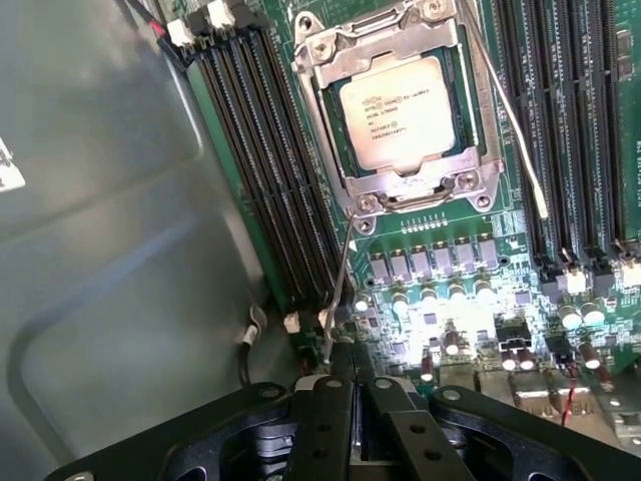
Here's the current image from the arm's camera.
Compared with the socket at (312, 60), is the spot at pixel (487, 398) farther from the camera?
No
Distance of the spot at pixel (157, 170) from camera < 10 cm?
No
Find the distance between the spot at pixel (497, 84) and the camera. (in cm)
15.7 cm
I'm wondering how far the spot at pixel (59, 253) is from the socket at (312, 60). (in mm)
121 mm
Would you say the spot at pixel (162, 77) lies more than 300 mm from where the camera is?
No
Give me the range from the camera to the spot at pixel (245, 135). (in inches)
7.6 in
